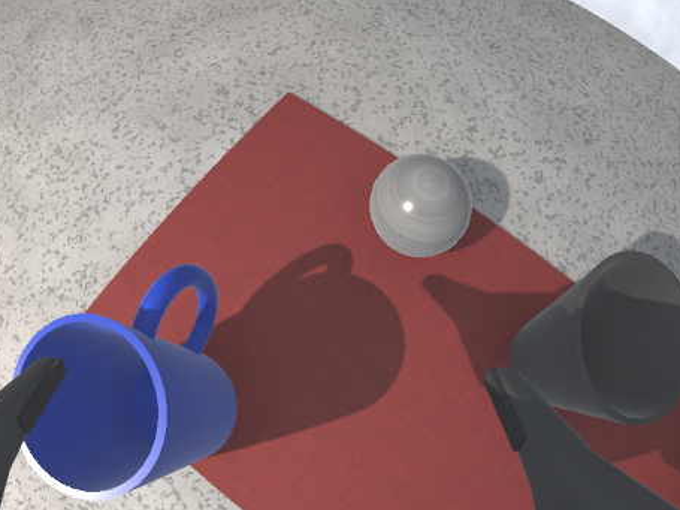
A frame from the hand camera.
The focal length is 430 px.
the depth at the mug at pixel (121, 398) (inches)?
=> 8.0 in, roughly.
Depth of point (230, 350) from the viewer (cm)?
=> It's 23.2 cm away.
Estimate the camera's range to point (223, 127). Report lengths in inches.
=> 11.1 in or so.
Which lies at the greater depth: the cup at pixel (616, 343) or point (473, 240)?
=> Point (473, 240), it's more distant.
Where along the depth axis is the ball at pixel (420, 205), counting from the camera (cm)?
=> The ball at pixel (420, 205) sits about 20.4 cm away.
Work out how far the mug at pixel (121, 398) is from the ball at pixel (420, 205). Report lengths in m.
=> They're about 0.189 m apart.
